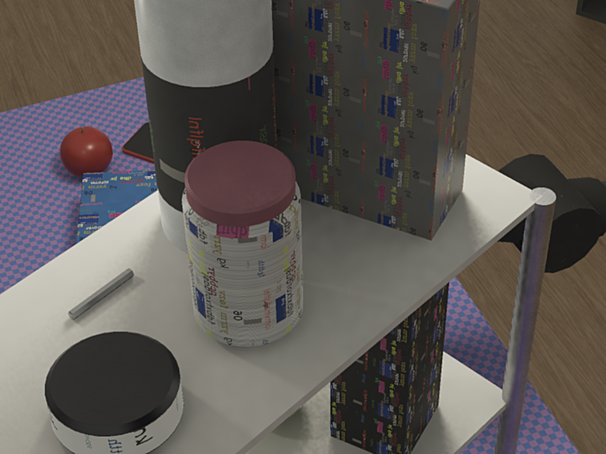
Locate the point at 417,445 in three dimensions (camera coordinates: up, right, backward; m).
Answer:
(-0.186, 0.097, -1.110)

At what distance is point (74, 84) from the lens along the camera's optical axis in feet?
10.338

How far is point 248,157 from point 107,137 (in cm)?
93.9

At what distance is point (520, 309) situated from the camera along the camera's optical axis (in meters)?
1.058

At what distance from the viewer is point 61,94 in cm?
312.3

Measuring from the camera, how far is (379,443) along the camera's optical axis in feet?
3.576

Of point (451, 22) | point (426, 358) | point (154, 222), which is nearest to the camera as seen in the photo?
point (451, 22)

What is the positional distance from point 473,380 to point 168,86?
0.459 m

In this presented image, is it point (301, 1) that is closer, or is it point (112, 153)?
point (301, 1)

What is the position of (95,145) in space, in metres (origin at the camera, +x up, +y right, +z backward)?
(0.107, -0.271, -1.705)

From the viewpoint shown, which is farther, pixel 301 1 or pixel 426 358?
pixel 426 358

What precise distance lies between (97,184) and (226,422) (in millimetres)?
861

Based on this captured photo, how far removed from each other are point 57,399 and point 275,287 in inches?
6.06

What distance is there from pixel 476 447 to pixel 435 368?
0.355 m

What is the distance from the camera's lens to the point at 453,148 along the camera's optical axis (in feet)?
3.042

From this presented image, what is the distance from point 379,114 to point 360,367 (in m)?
0.236

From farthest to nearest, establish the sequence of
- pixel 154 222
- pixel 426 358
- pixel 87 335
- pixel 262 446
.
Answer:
pixel 262 446 > pixel 426 358 > pixel 154 222 > pixel 87 335

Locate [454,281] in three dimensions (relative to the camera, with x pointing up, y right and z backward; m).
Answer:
(-0.067, 0.185, -1.593)

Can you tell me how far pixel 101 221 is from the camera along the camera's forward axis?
159.6 centimetres

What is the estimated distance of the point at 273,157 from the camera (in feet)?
2.711

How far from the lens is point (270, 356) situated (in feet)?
2.859

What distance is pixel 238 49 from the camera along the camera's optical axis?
0.822 meters
